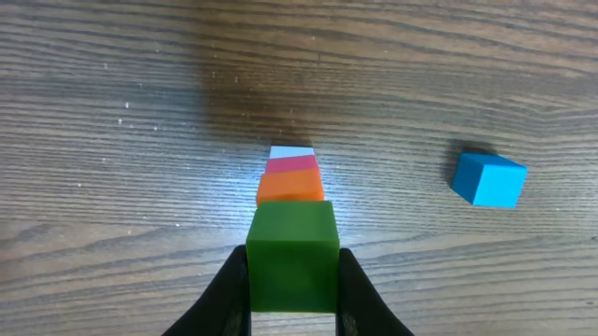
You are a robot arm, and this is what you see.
As the camera sees it, getting the green cube at (293,245) to the orange cube at (290,186) takes a move of 0.2 cm left, 1.4 cm up and 3.8 cm forward.
Left/right direction to push the blue cube at (489,180) to the orange cube at (290,186): left.
toward the green cube at (293,245), the camera-relative depth direction for the blue cube at (489,180): closer
In image terms, the vertical direction the green cube at (293,245) must move to reach the blue cube at (489,180) is up.
